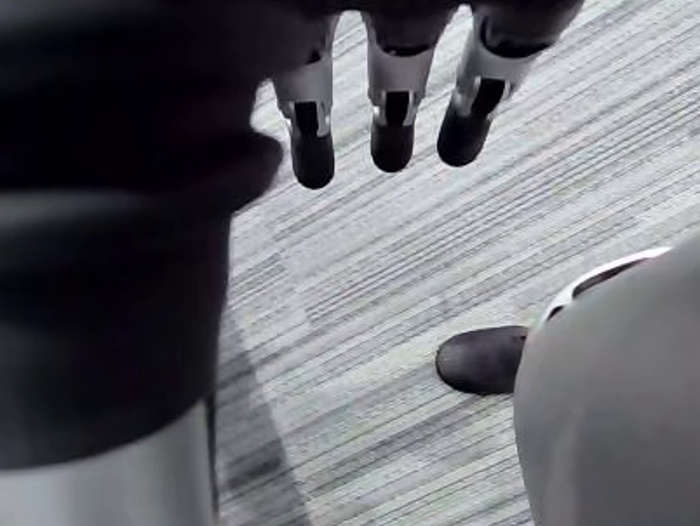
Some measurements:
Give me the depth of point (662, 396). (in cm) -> Point (662, 396) sits about 15.4 cm away.
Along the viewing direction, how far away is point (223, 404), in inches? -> The camera is 26.3 in from point (223, 404).
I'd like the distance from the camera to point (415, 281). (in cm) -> 64.3 cm from the camera.
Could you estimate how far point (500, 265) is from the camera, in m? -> Point (500, 265) sits about 0.622 m away.
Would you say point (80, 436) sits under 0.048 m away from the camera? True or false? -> false
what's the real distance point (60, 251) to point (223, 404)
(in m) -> About 0.641 m, straight-line.
